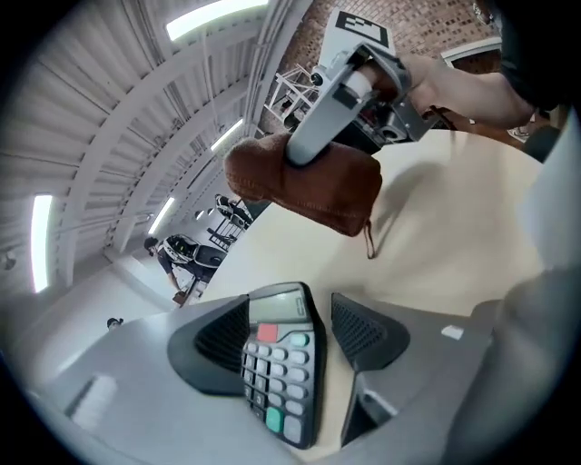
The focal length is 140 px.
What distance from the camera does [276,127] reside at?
359.1 centimetres

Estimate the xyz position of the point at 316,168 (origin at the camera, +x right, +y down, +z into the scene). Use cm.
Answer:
(2.4, -5.4, 11.2)

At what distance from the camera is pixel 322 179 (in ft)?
0.375

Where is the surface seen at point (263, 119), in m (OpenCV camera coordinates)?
(-0.775, -3.486, 3.584)

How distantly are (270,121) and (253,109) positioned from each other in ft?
2.236

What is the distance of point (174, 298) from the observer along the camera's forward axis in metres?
1.383

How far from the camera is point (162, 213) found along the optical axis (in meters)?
2.757

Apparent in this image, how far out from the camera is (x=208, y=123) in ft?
7.536

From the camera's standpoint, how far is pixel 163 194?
3246 mm

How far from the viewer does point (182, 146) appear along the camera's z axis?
7.211 feet

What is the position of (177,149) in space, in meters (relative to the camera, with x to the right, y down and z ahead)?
(-2.345, -1.707, 2.167)

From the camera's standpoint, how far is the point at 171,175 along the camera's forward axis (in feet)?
9.893

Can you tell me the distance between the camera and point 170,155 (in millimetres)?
2133
